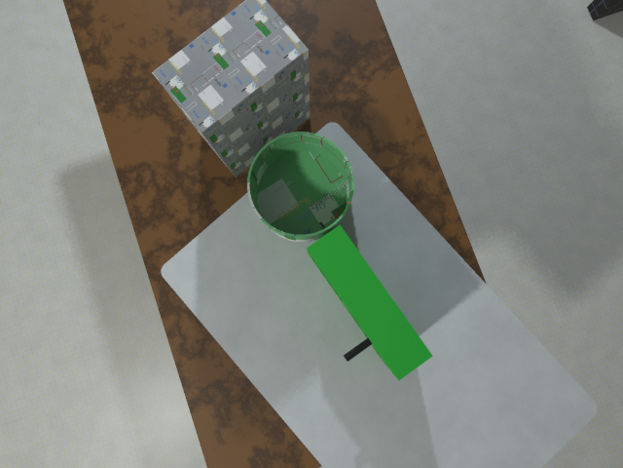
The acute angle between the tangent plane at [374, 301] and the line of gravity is 90°.
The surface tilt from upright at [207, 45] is 90°.
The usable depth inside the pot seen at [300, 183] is 3 in.
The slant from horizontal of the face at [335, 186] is 0°.
